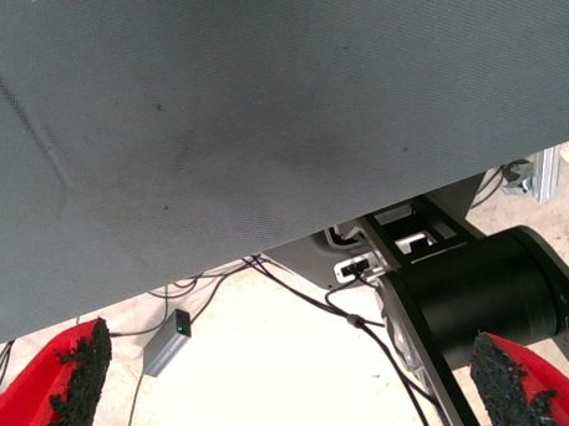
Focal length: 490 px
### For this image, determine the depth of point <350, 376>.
172.4 centimetres.

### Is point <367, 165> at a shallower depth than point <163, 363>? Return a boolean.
True

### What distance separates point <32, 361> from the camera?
7.3 centimetres.

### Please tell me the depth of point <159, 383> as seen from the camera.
157.2 centimetres.

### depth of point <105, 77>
17.1 centimetres.

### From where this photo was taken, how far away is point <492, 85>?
20.7 centimetres.

